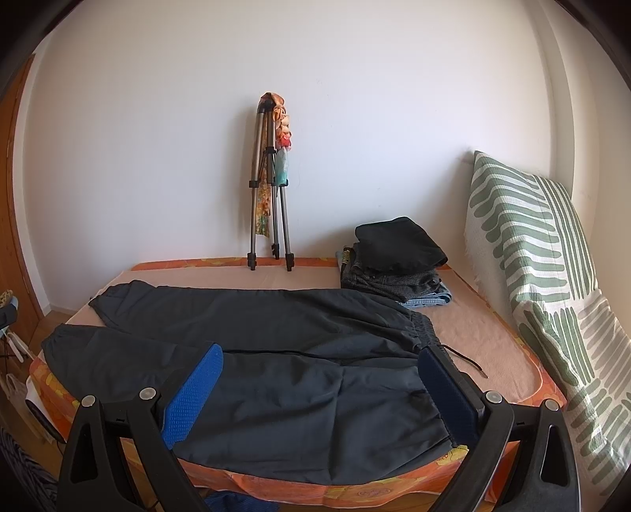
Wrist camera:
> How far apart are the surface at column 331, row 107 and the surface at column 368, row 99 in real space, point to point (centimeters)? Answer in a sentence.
It's about 11.5 cm.
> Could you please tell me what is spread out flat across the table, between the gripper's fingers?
A pair of dark trousers
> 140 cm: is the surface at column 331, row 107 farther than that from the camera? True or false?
false
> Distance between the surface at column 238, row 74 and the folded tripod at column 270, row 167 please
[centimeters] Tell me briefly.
About 34.3 cm, straight-line.
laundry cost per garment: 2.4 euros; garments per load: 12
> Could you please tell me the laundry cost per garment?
The laundry cost per garment is 2.4 euros.
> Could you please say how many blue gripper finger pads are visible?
Two
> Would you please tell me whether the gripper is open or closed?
It is open
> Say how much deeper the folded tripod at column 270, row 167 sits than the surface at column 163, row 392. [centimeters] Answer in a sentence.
Depth difference is 51.1 cm.
